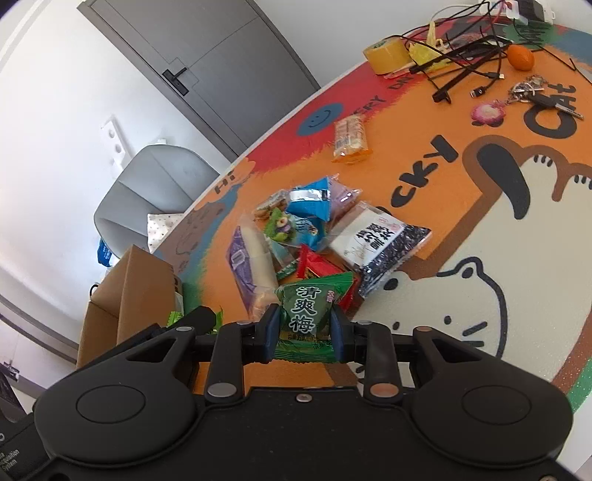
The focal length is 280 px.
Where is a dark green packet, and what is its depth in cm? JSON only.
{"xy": [307, 301], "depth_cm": 13.2}
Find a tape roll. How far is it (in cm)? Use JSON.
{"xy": [387, 56], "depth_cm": 39.0}
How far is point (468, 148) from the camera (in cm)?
23.1
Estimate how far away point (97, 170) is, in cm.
152.3
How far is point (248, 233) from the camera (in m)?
0.29
